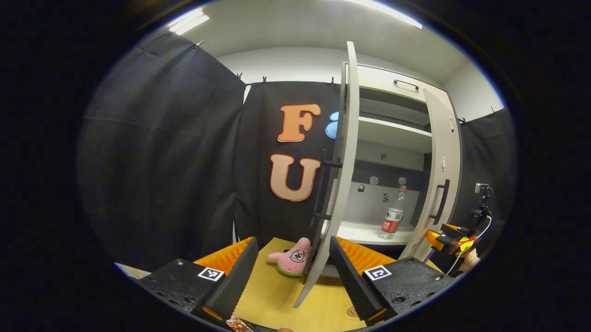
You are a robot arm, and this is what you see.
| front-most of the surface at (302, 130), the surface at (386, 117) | the surface at (386, 117) |
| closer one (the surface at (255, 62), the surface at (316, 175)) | the surface at (316, 175) |
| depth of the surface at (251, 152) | 96.6 centimeters |
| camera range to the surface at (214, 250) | 71.9 centimeters |
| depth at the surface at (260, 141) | 98.3 centimeters |
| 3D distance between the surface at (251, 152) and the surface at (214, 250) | 80.6 centimeters |
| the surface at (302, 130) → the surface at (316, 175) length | 33.7 centimeters |
